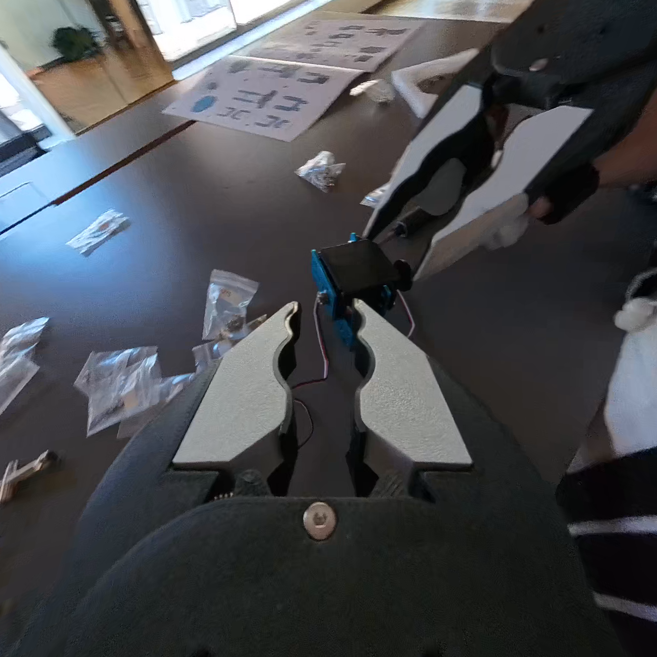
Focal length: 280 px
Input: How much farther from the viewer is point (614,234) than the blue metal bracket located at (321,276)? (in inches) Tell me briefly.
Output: by 2.1 inches
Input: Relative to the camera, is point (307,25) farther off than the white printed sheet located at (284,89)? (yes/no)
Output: yes
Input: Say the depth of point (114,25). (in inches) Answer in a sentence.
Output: It's about 156.0 inches away.
